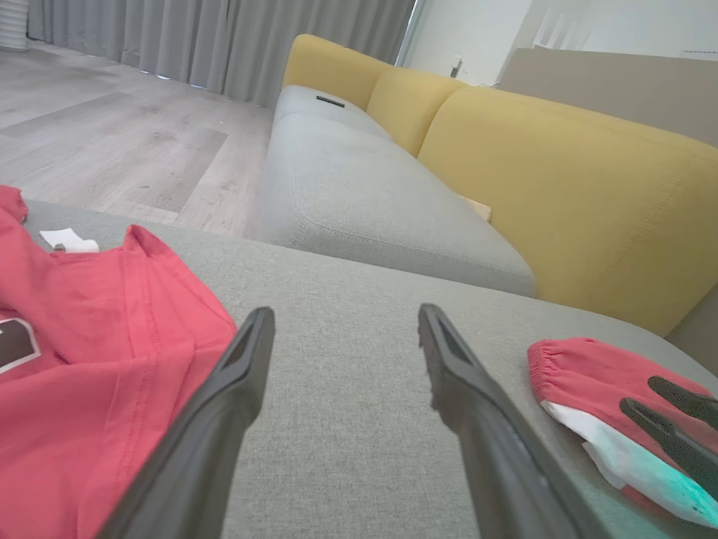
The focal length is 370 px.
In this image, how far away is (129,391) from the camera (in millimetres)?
177

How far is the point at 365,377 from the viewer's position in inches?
10.51

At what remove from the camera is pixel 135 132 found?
1.710 m

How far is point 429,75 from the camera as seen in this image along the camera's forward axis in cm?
192.1

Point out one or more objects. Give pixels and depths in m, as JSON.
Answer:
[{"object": "pale wood-look floor", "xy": [51, 128], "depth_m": 1.419}, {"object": "sofa", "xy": [389, 218], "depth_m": 0.707}]

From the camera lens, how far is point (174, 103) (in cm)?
246.3

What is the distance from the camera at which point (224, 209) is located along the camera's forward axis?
132.1cm

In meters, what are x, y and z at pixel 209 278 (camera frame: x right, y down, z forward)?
(-0.132, 0.008, 0.316)

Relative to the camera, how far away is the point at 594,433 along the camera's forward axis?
9.99 inches

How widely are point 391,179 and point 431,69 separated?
2122 mm

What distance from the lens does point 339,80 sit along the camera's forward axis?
268.1 cm

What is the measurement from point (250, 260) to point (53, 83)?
247.6 centimetres

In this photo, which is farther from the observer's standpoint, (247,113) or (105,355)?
(247,113)

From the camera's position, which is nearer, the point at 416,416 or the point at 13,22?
the point at 416,416

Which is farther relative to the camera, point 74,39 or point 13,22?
point 74,39

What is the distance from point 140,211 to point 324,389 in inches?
43.97

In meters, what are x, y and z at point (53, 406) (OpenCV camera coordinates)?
(-0.145, 0.065, 0.160)

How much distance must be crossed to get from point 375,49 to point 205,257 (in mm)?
3705
